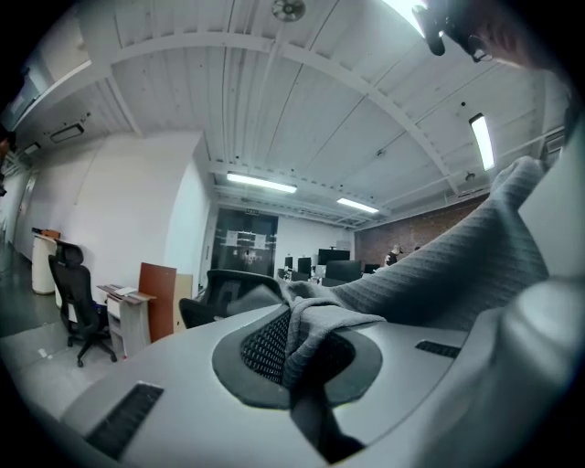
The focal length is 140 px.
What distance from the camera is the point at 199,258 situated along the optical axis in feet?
8.173

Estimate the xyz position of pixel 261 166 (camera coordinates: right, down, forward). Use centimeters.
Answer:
(-56.7, -132.6, 244.9)

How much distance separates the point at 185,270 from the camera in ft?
5.849

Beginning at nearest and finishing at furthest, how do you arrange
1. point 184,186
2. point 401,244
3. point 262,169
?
point 184,186
point 262,169
point 401,244

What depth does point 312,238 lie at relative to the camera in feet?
15.706

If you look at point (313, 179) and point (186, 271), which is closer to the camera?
point (186, 271)

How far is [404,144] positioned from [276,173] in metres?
2.304

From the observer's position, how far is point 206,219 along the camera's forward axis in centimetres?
268.5

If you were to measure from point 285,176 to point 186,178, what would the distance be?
181.5cm

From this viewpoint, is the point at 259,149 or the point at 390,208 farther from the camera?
the point at 390,208

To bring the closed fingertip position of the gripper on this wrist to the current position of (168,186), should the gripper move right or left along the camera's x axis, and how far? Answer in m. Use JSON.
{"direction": "left", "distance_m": 1.488}

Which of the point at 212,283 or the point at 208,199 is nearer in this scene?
the point at 212,283

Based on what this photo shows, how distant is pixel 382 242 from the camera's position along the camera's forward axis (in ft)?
13.137

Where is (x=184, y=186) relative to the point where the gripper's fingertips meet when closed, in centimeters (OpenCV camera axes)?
(-138.8, -68.8, 135.4)

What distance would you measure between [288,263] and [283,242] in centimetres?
103.7

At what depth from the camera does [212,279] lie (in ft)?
1.534

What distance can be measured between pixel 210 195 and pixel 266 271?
8.782ft

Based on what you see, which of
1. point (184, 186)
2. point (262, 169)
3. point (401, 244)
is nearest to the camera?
point (184, 186)

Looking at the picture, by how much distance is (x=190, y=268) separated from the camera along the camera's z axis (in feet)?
6.605

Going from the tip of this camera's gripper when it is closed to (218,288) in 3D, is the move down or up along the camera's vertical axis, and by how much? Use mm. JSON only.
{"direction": "down", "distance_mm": 139}

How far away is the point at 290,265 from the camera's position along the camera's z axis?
3446 millimetres

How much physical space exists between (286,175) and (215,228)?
2.664 metres

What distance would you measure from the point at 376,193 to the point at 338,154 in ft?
5.536

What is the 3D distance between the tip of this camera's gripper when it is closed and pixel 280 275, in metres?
4.093

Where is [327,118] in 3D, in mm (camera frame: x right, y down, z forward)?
(451, -1479, 1397)

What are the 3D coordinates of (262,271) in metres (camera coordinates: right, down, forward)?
(-0.888, 1.078, 4.146)

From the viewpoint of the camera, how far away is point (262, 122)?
1503mm
